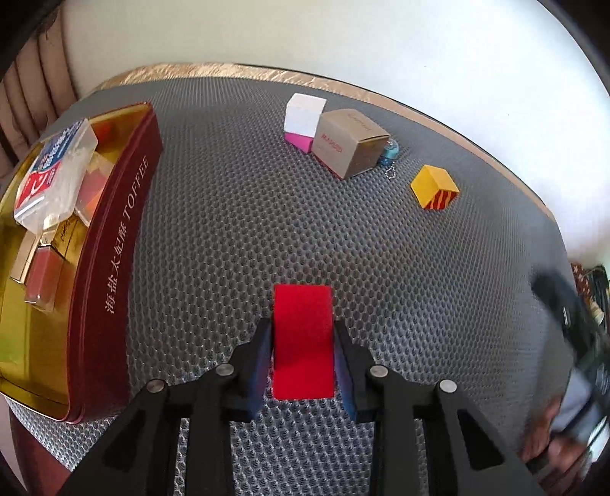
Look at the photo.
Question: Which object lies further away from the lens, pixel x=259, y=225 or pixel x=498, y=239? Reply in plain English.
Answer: Pixel x=498, y=239 is the more distant one.

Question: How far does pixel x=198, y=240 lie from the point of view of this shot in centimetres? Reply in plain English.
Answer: 14.0 centimeters from the camera.

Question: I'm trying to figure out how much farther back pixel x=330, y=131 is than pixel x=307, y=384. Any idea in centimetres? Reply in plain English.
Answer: Pixel x=330, y=131 is farther by 5.5 centimeters.

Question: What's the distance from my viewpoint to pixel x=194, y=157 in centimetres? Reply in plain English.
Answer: 16.8 centimeters, roughly.

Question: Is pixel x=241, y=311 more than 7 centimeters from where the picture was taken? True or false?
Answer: True

